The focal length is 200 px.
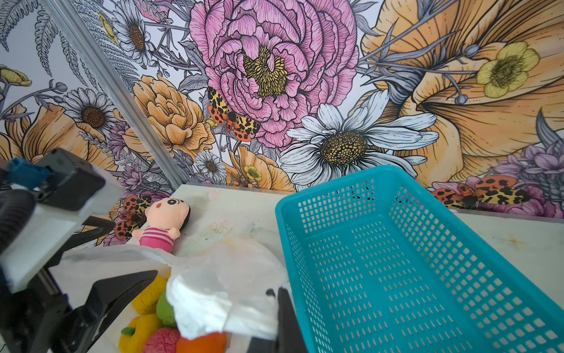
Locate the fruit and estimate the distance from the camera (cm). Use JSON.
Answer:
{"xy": [159, 340], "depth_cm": 34.5}

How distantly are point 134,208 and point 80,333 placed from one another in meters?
0.610

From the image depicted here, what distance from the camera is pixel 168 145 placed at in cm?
69.5

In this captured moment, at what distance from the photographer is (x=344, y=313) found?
332mm

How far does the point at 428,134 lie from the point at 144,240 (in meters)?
0.649

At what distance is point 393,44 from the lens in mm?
307

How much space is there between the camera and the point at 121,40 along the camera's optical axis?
0.491 m

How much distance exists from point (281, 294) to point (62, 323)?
0.665 ft

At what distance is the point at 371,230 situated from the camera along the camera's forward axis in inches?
16.88

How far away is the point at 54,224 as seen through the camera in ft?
0.482

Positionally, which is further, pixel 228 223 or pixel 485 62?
pixel 228 223

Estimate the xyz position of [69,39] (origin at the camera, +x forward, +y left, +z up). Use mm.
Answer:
(498, 521, 342)

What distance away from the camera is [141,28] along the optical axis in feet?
1.485

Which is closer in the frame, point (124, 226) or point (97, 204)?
point (97, 204)

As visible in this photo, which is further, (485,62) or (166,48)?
(166,48)

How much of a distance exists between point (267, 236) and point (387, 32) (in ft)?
1.393

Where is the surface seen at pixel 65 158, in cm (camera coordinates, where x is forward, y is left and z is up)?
(15.0, 16.1, 1.9)

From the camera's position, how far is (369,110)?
38.0cm
